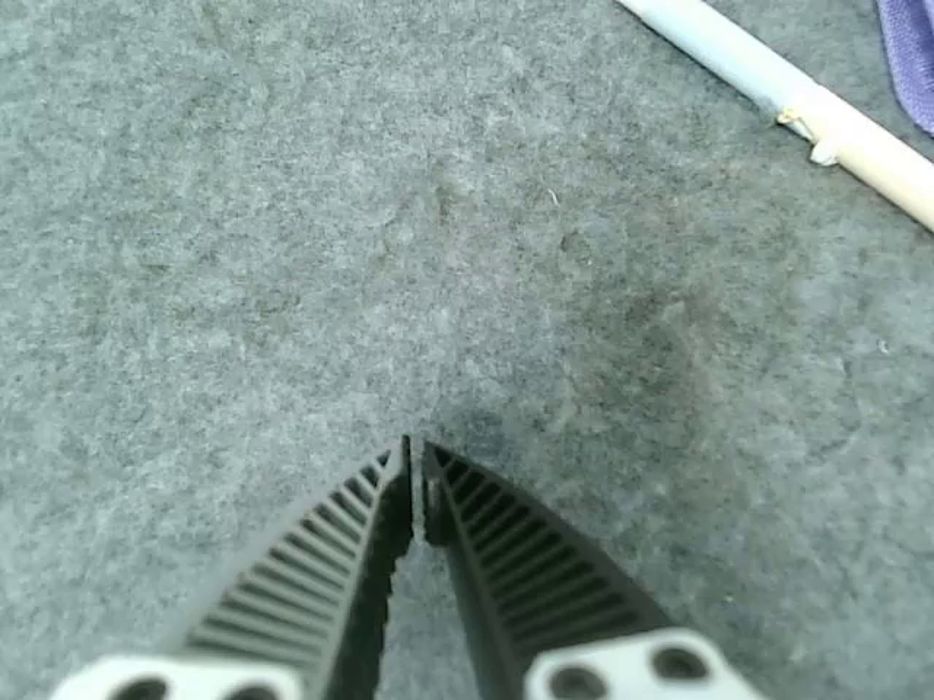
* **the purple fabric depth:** 0.190m
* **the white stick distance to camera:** 0.172m
